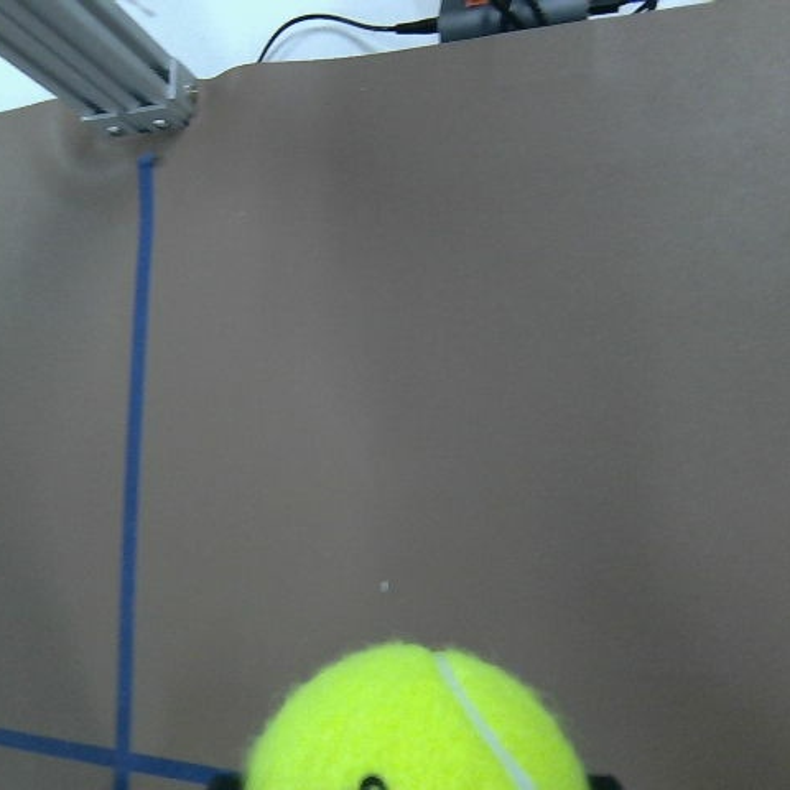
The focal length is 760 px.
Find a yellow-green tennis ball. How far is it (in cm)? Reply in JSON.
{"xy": [400, 716], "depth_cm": 12.4}
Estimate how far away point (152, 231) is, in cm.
46.3
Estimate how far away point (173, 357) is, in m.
0.447
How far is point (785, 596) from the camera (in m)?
0.327
